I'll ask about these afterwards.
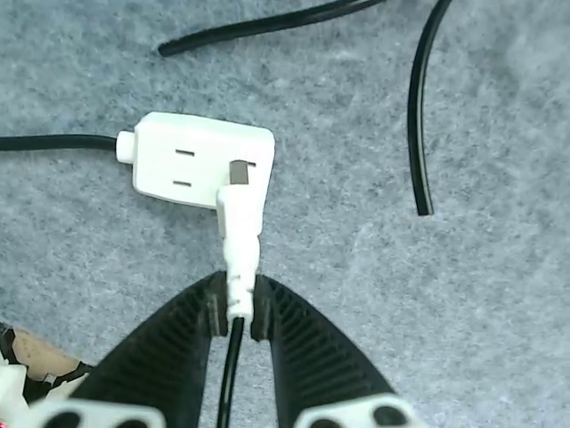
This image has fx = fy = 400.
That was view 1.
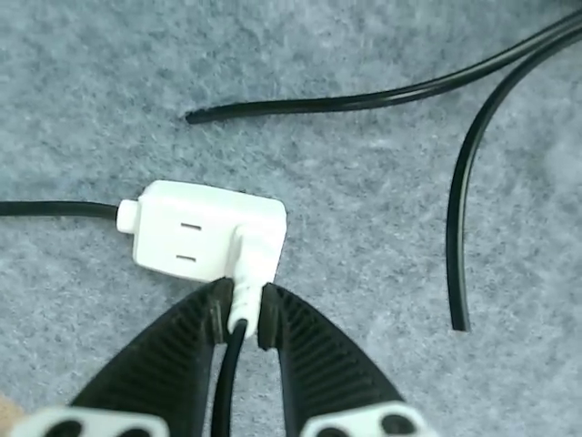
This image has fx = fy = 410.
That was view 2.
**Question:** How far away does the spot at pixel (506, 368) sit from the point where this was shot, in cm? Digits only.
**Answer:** 18.9

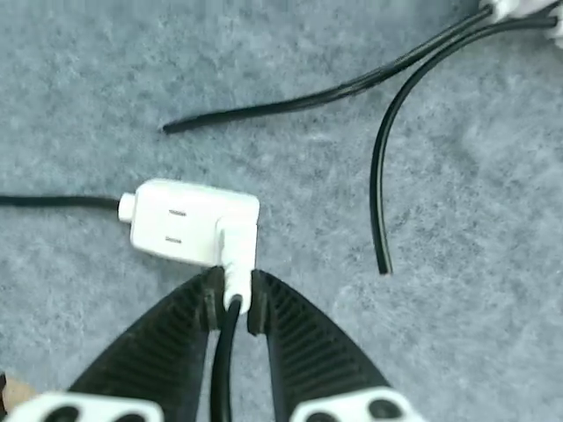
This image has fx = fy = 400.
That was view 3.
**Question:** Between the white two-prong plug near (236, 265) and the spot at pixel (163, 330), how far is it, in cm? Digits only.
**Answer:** 3.7

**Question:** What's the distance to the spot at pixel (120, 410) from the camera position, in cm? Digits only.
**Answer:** 7.1

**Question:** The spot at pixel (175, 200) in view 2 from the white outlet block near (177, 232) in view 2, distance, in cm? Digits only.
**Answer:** 1.2

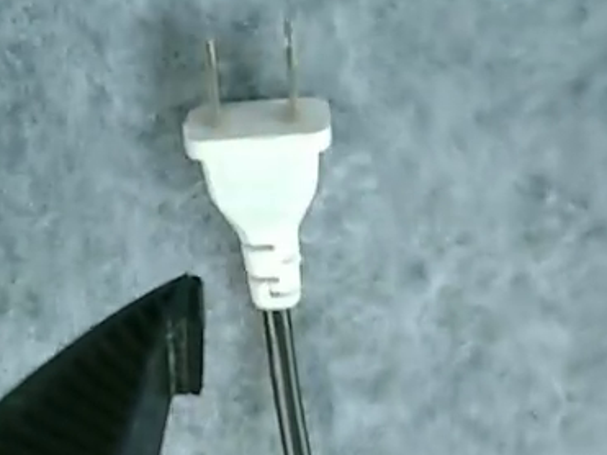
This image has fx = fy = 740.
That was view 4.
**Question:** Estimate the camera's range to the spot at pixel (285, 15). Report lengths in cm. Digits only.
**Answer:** 13.6

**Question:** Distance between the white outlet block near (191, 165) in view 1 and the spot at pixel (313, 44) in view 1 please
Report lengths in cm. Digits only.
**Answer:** 6.6

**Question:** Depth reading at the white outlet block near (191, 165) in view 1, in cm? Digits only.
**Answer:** 15.1

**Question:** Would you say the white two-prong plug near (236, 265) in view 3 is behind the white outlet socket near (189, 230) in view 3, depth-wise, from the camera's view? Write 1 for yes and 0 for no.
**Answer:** 0

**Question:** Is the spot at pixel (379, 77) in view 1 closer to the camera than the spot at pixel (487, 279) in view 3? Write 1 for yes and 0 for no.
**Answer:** 1

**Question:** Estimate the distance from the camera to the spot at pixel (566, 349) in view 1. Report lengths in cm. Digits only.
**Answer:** 21.4

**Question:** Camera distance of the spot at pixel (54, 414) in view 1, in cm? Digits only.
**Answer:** 7.0

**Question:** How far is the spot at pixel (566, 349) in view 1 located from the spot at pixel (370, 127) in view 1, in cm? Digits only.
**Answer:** 16.4

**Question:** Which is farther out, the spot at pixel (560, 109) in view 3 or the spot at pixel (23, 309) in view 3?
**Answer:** spot at pixel (23, 309) in view 3

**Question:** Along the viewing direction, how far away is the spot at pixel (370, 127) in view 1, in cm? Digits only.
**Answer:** 16.8

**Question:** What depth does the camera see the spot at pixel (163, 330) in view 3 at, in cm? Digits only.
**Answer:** 9.9

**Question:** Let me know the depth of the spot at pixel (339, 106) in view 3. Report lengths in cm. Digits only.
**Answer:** 17.7

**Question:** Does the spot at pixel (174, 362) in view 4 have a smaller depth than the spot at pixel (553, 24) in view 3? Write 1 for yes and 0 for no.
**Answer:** 1

